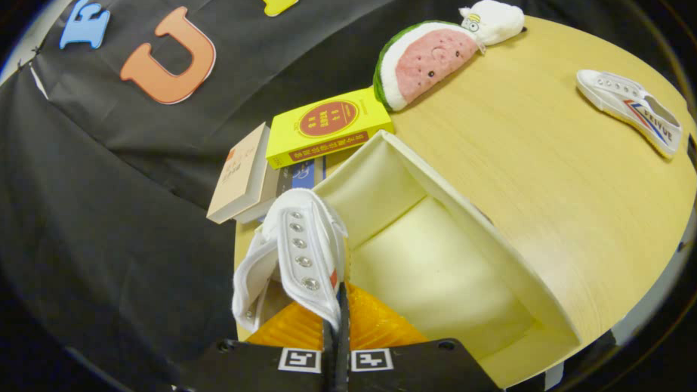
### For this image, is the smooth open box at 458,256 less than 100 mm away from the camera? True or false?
False.

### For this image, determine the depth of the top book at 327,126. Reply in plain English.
It's about 464 mm away.

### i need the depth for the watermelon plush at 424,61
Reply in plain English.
It's roughly 403 mm from the lens.

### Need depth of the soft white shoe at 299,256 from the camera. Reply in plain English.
That's 129 mm.

